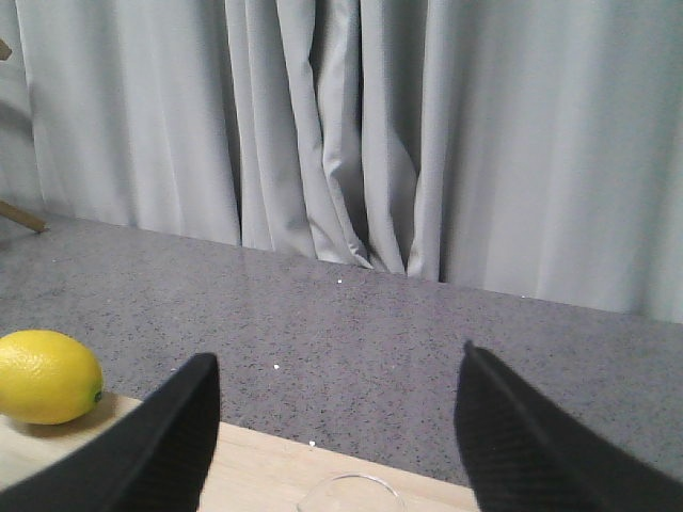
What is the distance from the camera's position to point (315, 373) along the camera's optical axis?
0.471 metres

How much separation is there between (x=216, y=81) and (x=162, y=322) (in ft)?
1.061

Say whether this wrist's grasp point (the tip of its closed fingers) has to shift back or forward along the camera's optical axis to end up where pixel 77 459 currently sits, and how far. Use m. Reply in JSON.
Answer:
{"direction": "back", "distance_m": 0.044}

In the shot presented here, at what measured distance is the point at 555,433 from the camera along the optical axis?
0.260ft

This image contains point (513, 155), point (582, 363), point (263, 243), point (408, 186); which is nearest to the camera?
point (582, 363)

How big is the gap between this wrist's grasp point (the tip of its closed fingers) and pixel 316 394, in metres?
0.341

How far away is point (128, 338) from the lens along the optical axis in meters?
0.527

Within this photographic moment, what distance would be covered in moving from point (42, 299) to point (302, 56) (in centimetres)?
40.6

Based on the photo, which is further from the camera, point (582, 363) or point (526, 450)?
point (582, 363)

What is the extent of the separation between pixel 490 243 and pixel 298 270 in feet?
0.790

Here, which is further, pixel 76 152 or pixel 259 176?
pixel 76 152

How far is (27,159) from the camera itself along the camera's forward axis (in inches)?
33.28

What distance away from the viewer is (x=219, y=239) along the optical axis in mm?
760

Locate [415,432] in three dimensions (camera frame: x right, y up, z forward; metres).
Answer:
(0.054, -0.144, 0.401)

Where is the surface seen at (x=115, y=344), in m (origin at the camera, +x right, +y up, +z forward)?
(-0.226, -0.098, 0.519)

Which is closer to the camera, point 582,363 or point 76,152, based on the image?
point 582,363

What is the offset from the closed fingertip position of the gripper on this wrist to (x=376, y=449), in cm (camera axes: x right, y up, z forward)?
(2.2, -11.9, 26.8)

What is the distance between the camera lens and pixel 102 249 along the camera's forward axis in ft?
2.428

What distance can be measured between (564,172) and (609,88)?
0.290 ft

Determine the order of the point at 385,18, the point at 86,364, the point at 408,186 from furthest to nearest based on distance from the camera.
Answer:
the point at 408,186
the point at 385,18
the point at 86,364

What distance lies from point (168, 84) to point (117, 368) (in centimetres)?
38.8

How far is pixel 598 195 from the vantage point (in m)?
0.538

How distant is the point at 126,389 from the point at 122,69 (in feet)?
1.645

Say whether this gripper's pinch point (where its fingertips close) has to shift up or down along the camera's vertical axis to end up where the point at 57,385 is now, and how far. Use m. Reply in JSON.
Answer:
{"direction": "down", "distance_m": 0.064}

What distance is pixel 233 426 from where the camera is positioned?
381 mm

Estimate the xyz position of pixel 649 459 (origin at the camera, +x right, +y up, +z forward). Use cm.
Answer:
(21.7, -15.3, 37.6)

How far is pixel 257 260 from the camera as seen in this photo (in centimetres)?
69.8
